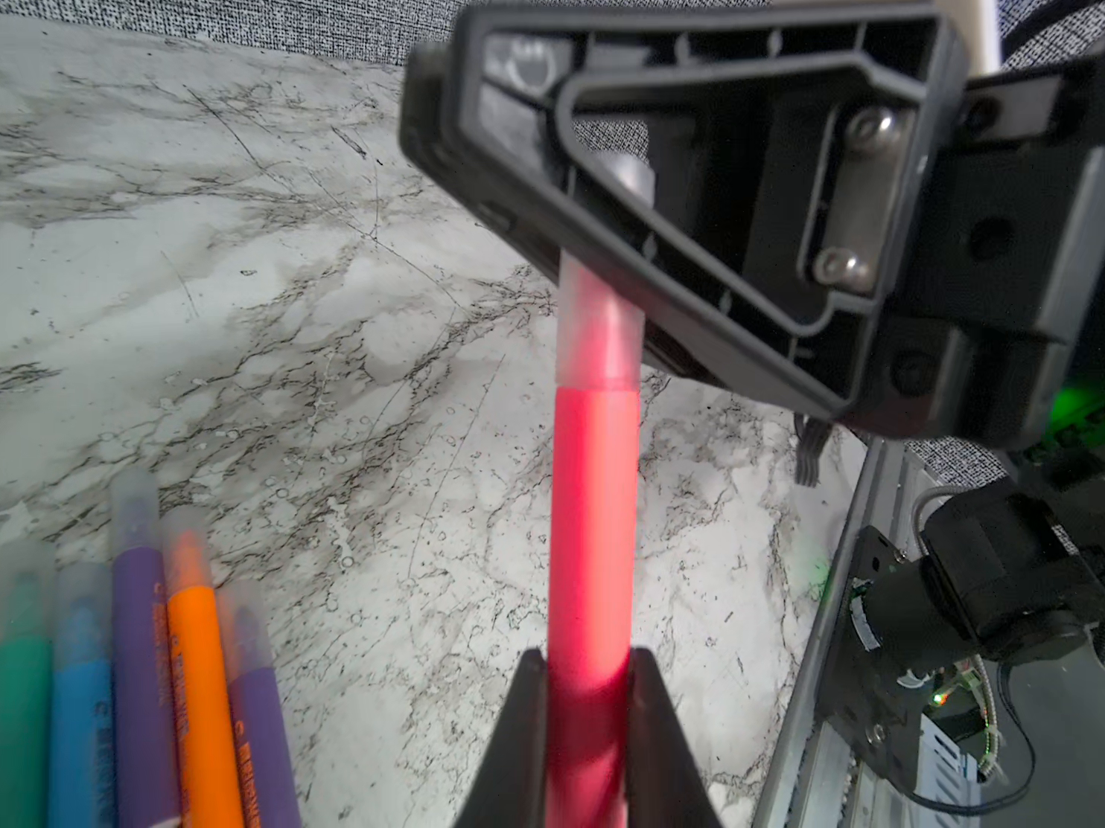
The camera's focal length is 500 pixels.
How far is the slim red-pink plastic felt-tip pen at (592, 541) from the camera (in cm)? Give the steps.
True size ≈ 1.5 cm
Edge pixels: (550, 540), (634, 543)
Apparent size = √((634 - 550)² + (543 - 540)²) = 84 px
Distance from the camera = focal length × true size / apparent size = 500 × 1.5 / 84 = 8.9 cm
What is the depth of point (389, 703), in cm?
21.6
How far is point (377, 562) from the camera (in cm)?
24.9
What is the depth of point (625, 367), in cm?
8.6
